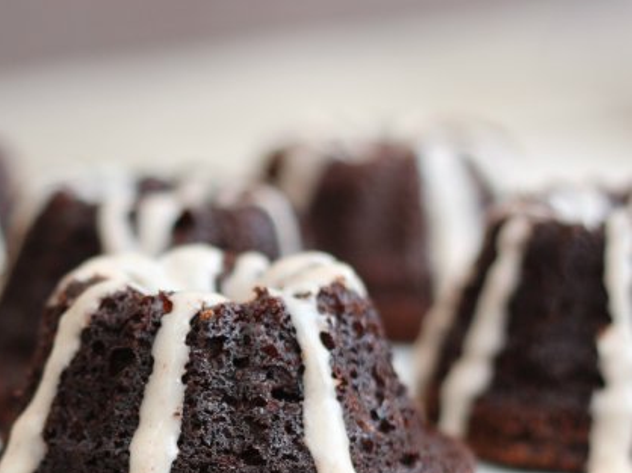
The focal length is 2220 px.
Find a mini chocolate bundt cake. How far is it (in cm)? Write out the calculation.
Pixel: (215, 419)
Edge pixels: (6, 432), (455, 442)
Size in the image = √((455 − 6)² + (442 − 432)²) = 449 px
True size ≈ 6.5 cm
Depth = focal length × true size / size in the image = 2220 × 6.5 / 449 = 32.1 cm
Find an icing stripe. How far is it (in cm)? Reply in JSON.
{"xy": [330, 425], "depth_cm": 32.0}
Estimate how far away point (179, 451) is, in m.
0.317
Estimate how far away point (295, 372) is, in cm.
32.1
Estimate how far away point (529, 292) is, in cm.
37.8
